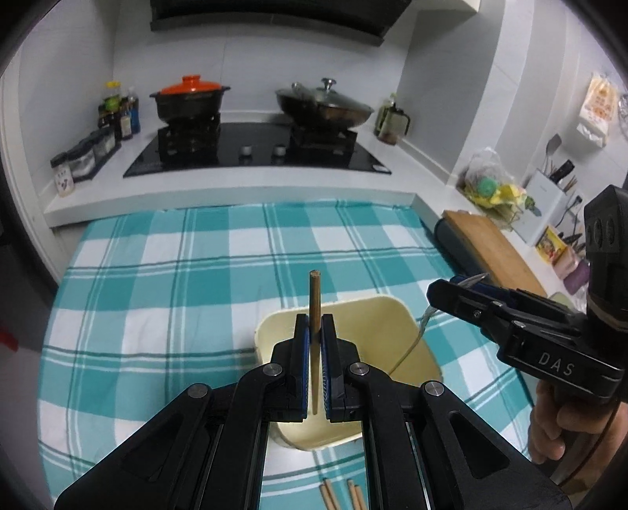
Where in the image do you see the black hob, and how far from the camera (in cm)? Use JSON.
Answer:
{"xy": [255, 153], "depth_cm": 60.5}

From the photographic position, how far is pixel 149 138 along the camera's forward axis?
2.104ft

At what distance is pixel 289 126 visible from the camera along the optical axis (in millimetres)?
851

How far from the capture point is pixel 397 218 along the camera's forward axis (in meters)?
0.604

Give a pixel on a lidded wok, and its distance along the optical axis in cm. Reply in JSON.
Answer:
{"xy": [326, 106], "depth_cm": 55.4}

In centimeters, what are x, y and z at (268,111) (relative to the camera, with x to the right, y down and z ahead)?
(-18.1, -61.8, 86.3)

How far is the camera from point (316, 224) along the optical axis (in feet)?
1.696

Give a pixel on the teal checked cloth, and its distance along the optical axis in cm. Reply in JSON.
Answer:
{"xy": [157, 294], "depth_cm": 32.7}

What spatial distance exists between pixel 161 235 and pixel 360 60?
40.00 inches

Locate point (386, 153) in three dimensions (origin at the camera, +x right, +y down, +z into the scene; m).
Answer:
(0.286, -0.409, 0.837)

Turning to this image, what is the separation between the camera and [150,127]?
28.79 inches

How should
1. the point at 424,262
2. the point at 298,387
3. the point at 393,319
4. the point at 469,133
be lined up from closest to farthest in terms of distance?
the point at 298,387, the point at 393,319, the point at 424,262, the point at 469,133

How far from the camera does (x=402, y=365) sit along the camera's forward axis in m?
0.240

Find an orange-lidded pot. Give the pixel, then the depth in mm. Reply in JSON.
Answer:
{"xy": [190, 98], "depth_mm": 481}

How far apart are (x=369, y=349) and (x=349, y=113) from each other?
2.015ft

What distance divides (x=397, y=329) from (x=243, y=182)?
1.391 feet

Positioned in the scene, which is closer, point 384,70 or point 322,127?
point 322,127

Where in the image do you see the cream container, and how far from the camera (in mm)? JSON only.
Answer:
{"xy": [393, 314], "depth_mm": 252}

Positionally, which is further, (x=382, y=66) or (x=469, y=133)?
(x=382, y=66)

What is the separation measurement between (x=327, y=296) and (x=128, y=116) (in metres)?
0.935

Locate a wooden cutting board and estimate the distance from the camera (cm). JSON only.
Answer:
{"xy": [491, 243], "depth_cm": 48.2}

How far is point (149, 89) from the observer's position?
0.614 meters

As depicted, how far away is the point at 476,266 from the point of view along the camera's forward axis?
17.31 inches
